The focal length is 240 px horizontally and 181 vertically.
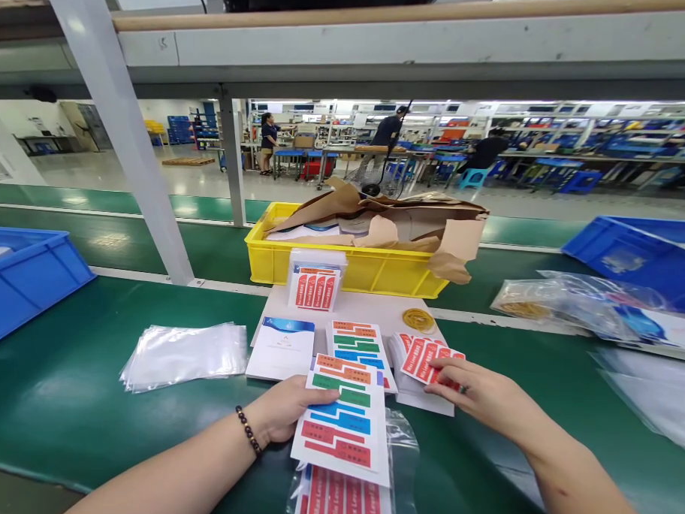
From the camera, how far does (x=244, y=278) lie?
0.573 metres

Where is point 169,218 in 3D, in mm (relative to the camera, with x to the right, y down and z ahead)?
(-331, -100, 388)

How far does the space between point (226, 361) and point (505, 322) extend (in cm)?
59.0

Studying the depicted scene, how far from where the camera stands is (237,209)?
0.818 metres

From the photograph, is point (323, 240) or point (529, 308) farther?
point (529, 308)

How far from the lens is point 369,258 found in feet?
1.772

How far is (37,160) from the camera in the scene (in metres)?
4.440

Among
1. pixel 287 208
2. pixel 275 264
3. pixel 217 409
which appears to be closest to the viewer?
pixel 217 409

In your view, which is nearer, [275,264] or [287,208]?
[275,264]

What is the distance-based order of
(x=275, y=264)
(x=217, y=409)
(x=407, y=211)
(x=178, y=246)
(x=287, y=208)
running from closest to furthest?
(x=217, y=409)
(x=178, y=246)
(x=275, y=264)
(x=407, y=211)
(x=287, y=208)

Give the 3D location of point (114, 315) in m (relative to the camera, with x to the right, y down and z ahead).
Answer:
(-0.473, 0.166, 0.393)

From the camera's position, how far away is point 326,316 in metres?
0.507

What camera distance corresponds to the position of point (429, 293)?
630 mm

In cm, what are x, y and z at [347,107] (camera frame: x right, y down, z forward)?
(5.1, -317.6, 392.2)

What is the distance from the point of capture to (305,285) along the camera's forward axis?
49.6cm

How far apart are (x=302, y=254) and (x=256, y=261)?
0.129 meters

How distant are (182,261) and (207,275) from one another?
0.337 feet

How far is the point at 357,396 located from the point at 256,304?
294 mm

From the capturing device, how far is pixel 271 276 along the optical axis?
1.864ft

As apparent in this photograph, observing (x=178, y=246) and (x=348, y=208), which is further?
(x=348, y=208)

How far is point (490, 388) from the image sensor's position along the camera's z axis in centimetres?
32.4

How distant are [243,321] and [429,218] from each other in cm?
54.2

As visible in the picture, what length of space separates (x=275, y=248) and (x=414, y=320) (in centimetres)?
35.4
